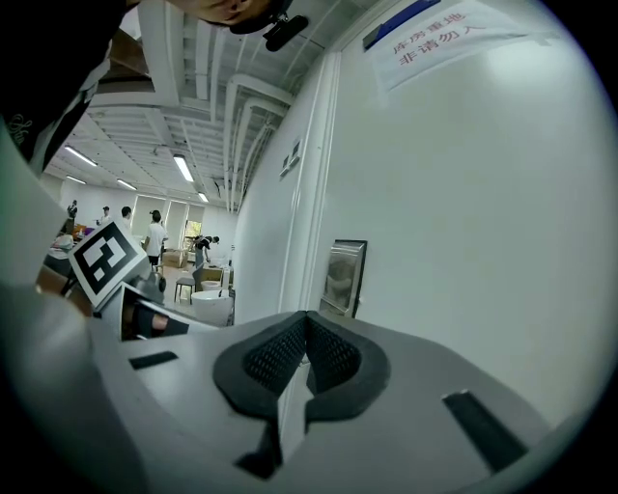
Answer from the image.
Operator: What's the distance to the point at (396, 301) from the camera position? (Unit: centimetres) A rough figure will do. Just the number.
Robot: 15
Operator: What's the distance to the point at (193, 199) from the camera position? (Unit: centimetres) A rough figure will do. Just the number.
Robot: 336
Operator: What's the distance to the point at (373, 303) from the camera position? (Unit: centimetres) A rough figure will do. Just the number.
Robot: 17
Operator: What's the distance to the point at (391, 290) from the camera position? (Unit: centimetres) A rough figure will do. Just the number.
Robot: 16
